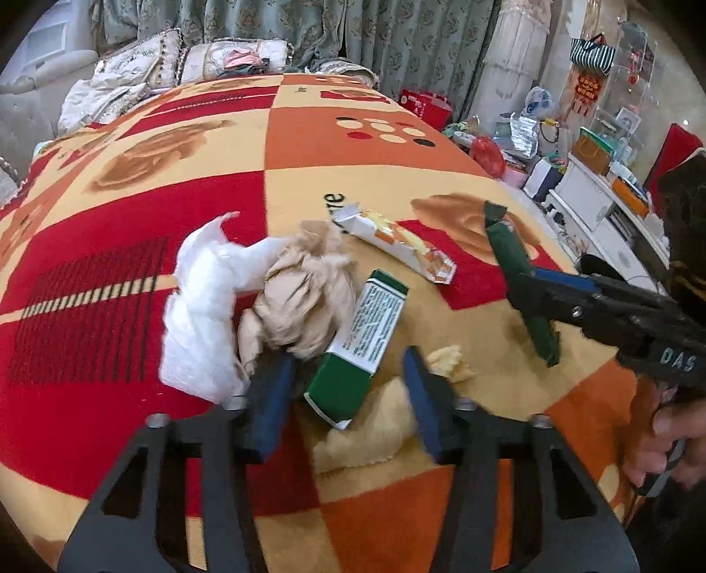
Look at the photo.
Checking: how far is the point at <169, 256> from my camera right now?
156 mm

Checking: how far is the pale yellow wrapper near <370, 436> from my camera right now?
97 mm

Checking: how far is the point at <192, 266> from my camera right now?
112 mm

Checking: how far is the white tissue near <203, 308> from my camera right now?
98 mm

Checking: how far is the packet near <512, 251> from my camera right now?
118 mm

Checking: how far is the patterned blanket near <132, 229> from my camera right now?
167 mm

